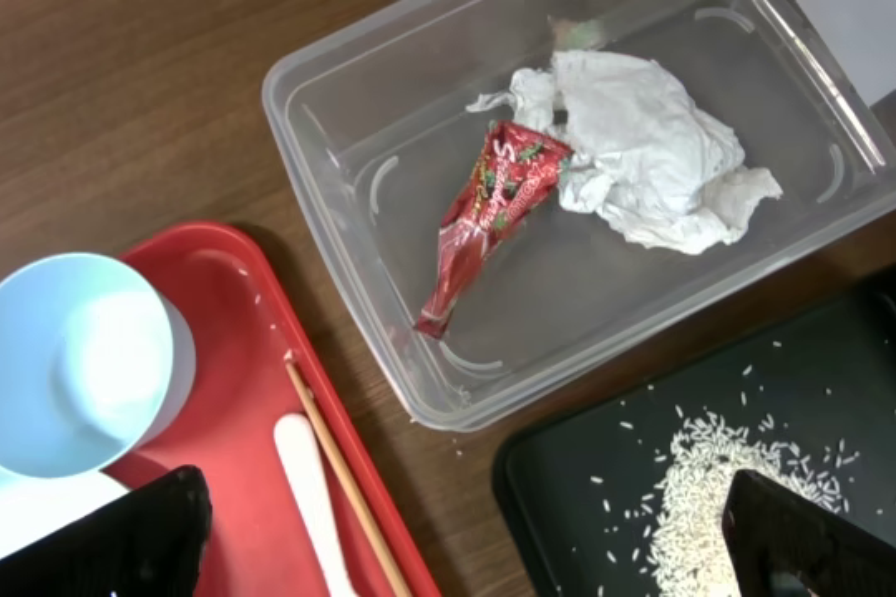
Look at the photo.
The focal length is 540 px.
**For the fingers to point straight at the red wrapper at x=513, y=181, how much horizontal and vertical travel is needed? Tell me briefly.**
The offset is 26 millimeters to the right and 2 millimeters up.

**Robot self-check: advance 110 millimeters in gripper direction; still short of the red wrapper at x=513, y=181?**
yes

**tool tip to the thin wooden chopstick at x=332, y=453, distance please
Tell me briefly.**
The thin wooden chopstick at x=332, y=453 is 230 millimeters away.

**Would the gripper still be short of the black tray at x=893, y=349 after advancing 130 millimeters in the direction it points?**
yes

**How much left-right adjustment before the fingers are lined up with the black tray at x=893, y=349? Tell me briefly.**
Looks like 248 millimeters to the right.

